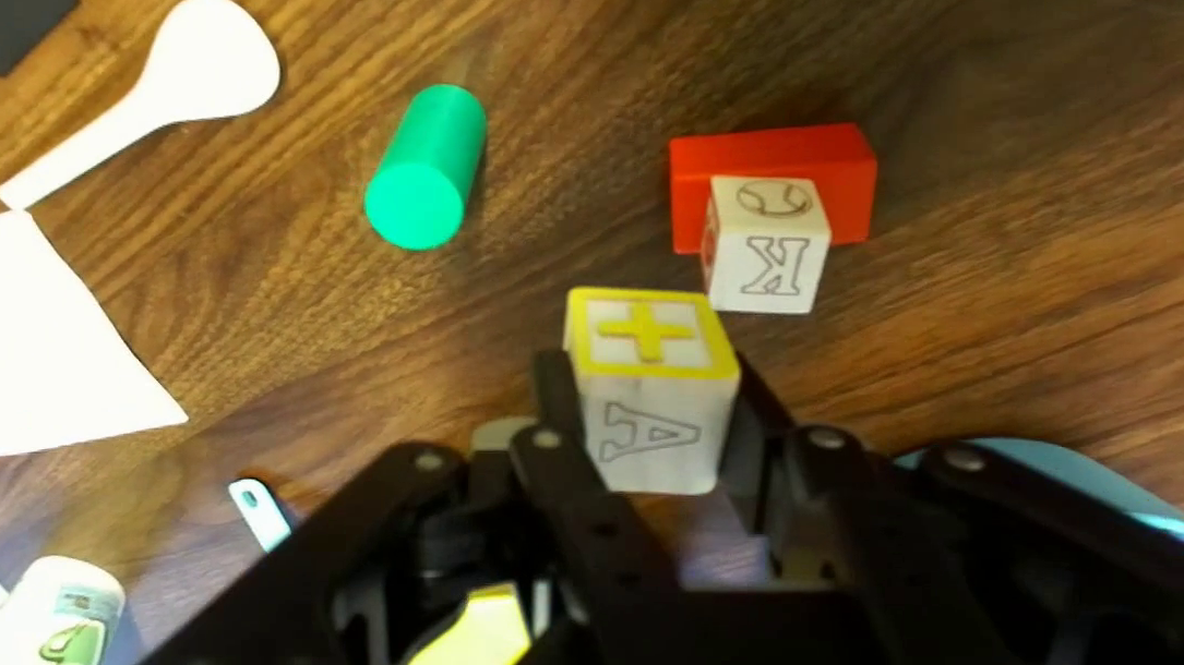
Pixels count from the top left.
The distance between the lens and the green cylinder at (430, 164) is 22.4 cm.
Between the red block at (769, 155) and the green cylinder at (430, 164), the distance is 10.6 cm.
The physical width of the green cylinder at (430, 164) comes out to 2.8 cm.
